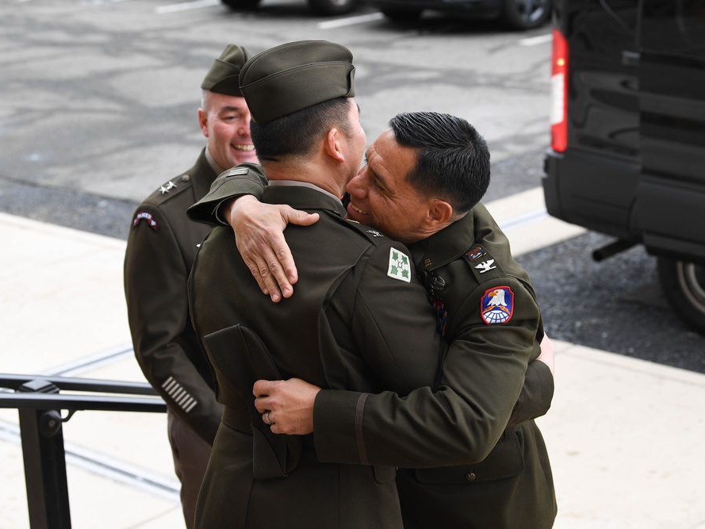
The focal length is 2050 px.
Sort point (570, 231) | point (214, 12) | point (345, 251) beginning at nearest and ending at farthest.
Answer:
point (345, 251) → point (570, 231) → point (214, 12)

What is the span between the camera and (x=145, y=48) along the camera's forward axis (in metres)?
27.7

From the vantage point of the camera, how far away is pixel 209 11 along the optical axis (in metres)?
34.4

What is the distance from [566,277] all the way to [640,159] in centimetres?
270

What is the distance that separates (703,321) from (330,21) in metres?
22.0

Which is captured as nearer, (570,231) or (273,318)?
(273,318)

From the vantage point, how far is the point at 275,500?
383cm

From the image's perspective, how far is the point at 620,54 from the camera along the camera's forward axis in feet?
32.5

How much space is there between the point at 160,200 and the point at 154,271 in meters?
0.22

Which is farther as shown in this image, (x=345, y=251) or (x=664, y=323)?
(x=664, y=323)

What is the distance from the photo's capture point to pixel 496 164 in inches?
658

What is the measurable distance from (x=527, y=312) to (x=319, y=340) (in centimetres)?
40

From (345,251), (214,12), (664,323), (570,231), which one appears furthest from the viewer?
(214,12)

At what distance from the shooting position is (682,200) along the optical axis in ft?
30.9

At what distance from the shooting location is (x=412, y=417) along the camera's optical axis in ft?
11.4

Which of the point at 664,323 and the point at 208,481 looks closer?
the point at 208,481

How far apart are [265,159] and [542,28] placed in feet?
84.5

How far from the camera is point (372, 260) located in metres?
3.58

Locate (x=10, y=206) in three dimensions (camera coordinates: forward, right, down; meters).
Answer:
(15.68, -2.61, -0.44)

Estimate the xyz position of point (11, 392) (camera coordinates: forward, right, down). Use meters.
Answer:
(5.36, -0.89, 0.34)

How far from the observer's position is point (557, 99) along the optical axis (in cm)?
1065

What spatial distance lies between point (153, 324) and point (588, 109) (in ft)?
17.2

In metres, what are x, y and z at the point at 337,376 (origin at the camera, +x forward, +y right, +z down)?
(3.67, -0.03, 0.20)
